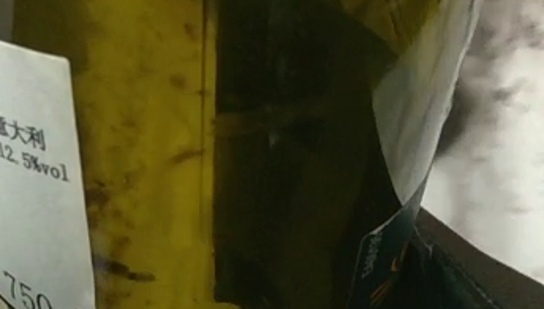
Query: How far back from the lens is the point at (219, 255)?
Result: around 76 mm
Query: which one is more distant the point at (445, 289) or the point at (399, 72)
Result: the point at (445, 289)
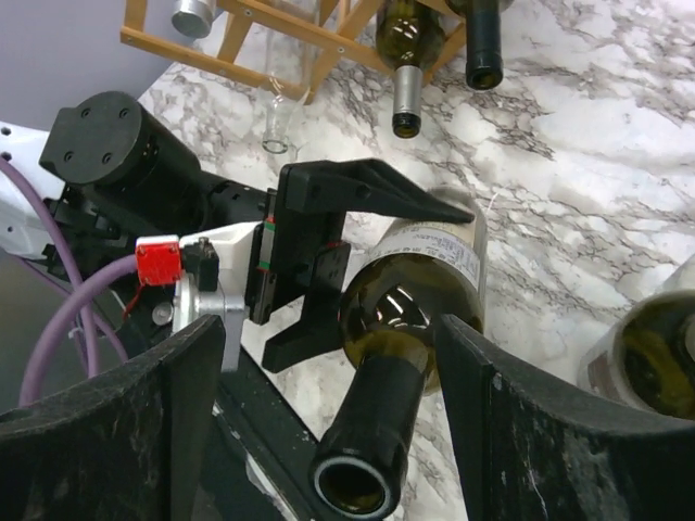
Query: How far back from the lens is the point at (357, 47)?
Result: around 514 mm
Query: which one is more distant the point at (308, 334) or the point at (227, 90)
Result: the point at (227, 90)
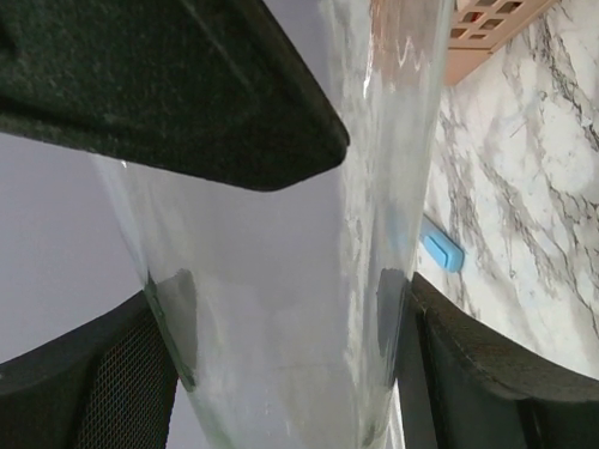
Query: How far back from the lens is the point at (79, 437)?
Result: around 70 mm
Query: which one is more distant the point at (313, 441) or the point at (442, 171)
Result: the point at (442, 171)
